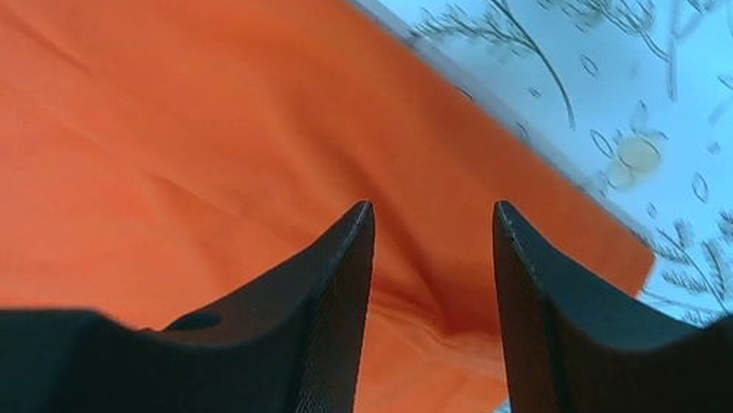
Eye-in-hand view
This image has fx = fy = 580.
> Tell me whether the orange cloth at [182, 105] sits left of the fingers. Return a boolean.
True
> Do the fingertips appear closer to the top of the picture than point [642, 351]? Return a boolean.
True
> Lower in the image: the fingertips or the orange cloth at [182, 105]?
The fingertips
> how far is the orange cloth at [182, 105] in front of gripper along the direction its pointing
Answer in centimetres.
6.5 cm
